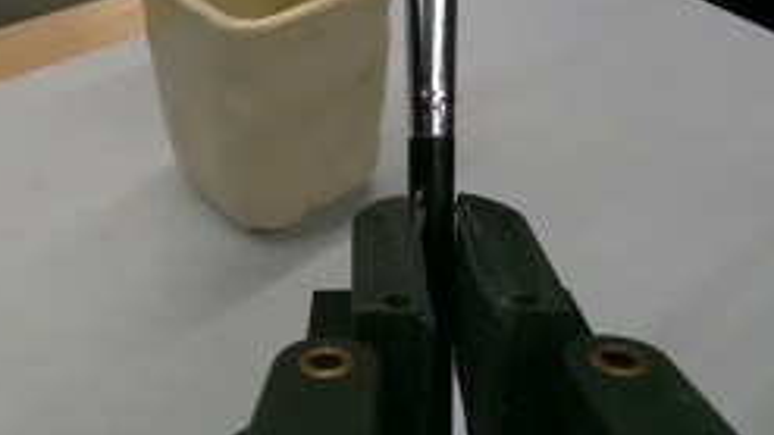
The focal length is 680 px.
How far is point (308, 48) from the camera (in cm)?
24.6
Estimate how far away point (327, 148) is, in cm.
28.7
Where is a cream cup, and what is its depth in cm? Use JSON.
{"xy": [267, 61], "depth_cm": 23.8}
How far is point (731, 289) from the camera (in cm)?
29.8
